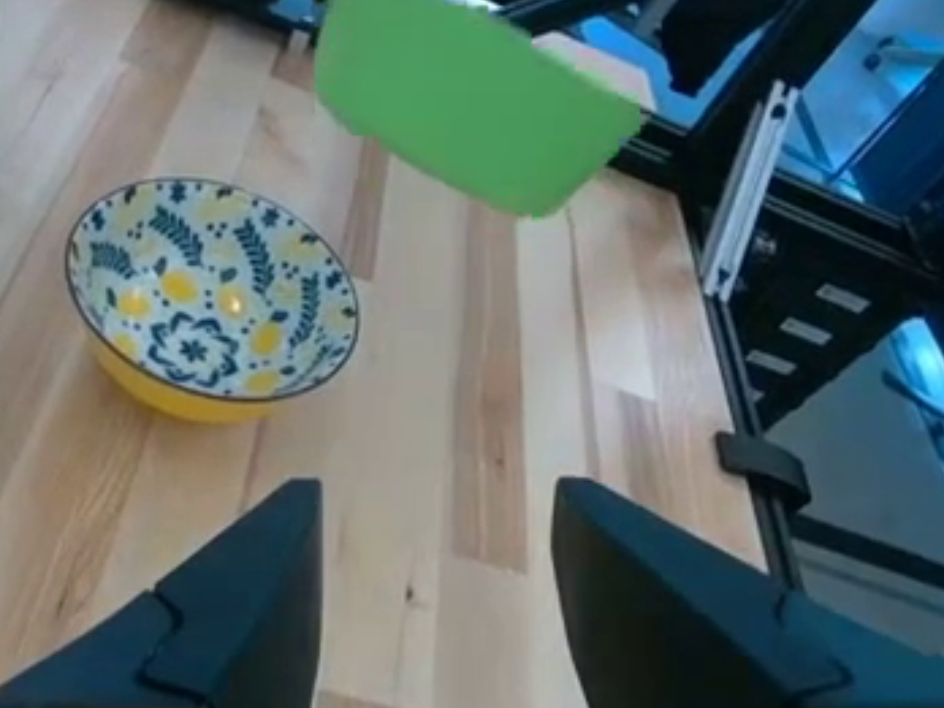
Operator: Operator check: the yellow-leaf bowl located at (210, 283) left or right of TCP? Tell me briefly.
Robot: Looks like left.
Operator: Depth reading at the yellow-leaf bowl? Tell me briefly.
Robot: 407 mm or so.
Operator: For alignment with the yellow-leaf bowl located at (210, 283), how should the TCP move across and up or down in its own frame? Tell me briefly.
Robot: Shift 82 mm to the left and 45 mm down.
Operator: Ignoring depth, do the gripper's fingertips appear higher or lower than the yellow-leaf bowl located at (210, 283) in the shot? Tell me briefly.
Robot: The gripper's fingertips are lower in the shot.
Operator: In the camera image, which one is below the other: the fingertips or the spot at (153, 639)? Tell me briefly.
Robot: The spot at (153, 639) appears below the fingertips in the camera image.
